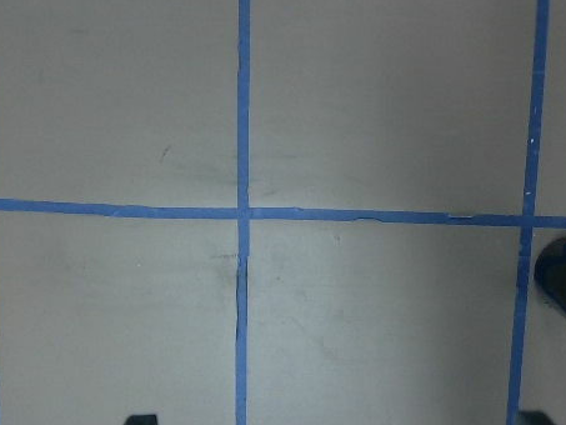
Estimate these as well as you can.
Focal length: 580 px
<question>From the camera's point of view, is the point at (254, 311) more than 90 cm away? (yes/no)</question>
<answer>no</answer>
<question>Is the point at (525, 418) nearer to the point the photo was taken from than the point at (300, 315)? (yes/no)</question>
<answer>yes</answer>
<question>For this image, determine the depth of the point at (36, 36). (in cm)</question>
<answer>50.6</answer>
<question>how far is it the point at (504, 181) to the point at (525, 418)
(in cm)</question>
<answer>37.2</answer>
<question>How far is the point at (527, 70) from me, looking through this camera? (in cm)</question>
<answer>46.6</answer>
